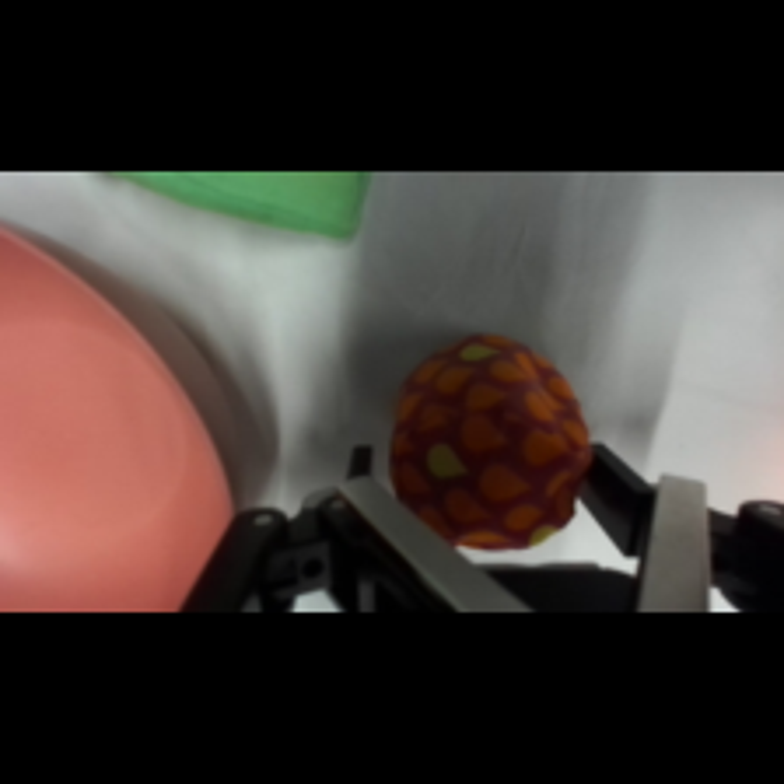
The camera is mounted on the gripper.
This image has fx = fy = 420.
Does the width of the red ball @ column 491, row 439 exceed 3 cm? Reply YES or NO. YES
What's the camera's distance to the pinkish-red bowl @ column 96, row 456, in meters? 0.172 m
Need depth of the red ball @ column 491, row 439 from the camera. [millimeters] 121 mm
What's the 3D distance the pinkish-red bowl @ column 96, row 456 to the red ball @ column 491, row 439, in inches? 6.2 in
